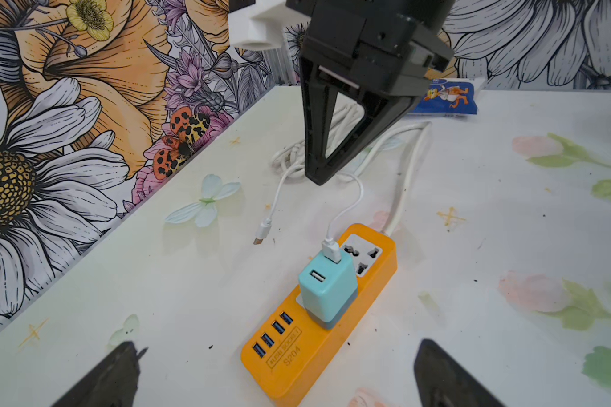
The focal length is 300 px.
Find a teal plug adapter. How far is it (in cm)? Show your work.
Position in the image: (326, 279)
Opposite edges: (307, 312), (351, 256)
Span in pixels = sqrt((351 - 307)^2 + (312 - 256)^2) = 71 px
Real span: about 5.2 cm
Distance from the camera = focal length * real span / span in pixels = 300 * 5.2 / 71 = 22.0 cm
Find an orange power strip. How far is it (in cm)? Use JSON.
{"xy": [290, 349], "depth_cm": 23.4}
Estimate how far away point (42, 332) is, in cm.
36.0
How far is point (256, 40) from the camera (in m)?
0.208
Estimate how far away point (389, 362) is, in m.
0.237
